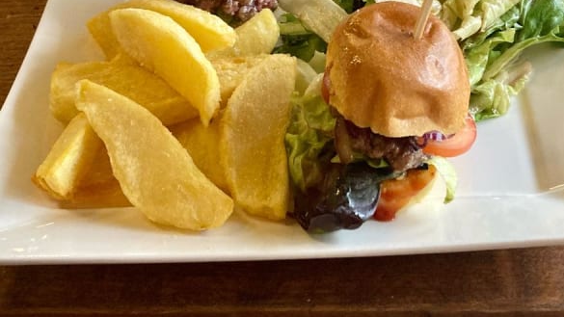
| the fried potato chip at pixel (258, 138) width | 2.9 centimetres |
| the mini hamburger at pixel (388, 115) long side | 10.1 centimetres |
| the sesame-free brioche bun at pixel (397, 72) physical width | 6.8 centimetres |
| the mini hamburger at pixel (388, 115) width, estimated | 7.0 centimetres |
| the sesame-free brioche bun at pixel (397, 72) depth value | 52.0 centimetres |
| est. distance the sesame-free brioche bun at pixel (397, 72) to the mini hamburger at pixel (388, 115) | 1.9 centimetres |
